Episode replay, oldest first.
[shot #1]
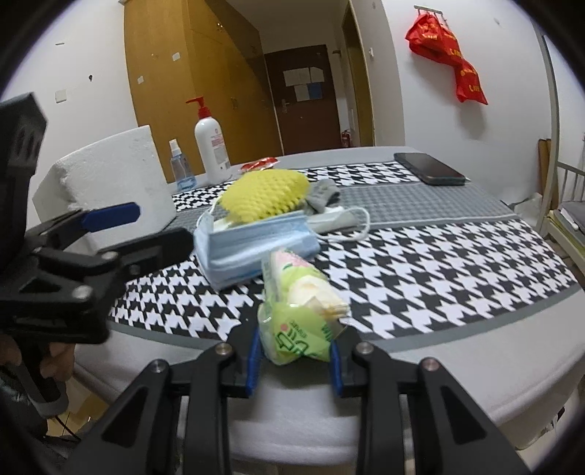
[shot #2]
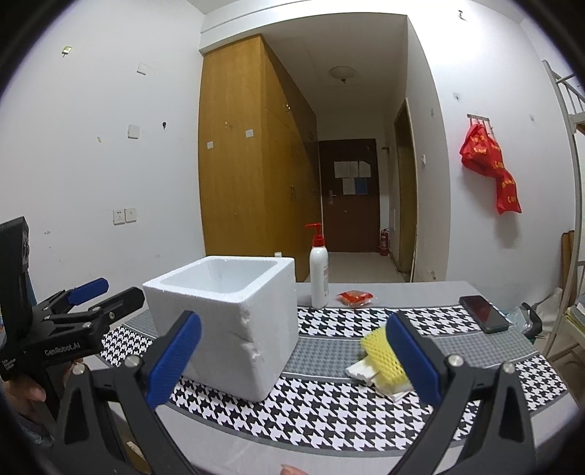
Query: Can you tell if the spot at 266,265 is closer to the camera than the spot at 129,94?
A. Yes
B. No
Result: A
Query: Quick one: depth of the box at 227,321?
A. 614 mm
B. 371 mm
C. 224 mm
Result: C
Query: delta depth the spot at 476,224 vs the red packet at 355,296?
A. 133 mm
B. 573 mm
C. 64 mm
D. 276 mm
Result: B
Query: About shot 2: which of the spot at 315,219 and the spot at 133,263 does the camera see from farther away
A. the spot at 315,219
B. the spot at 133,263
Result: A
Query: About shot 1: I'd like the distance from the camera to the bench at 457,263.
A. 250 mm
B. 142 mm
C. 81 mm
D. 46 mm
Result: B
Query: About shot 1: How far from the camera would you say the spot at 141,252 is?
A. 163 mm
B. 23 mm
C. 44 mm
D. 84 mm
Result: D
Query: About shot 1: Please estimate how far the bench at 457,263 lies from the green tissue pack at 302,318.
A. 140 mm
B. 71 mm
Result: A
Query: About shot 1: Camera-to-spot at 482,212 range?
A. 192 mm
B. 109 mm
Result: A
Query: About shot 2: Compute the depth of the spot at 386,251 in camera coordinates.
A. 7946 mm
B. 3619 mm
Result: B
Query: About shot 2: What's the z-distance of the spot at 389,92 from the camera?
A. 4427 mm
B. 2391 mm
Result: B
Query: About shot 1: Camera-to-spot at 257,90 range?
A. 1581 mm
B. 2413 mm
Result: B
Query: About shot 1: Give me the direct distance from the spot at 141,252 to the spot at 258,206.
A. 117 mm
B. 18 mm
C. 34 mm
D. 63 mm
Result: A
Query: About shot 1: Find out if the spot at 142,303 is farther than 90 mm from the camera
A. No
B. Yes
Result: B
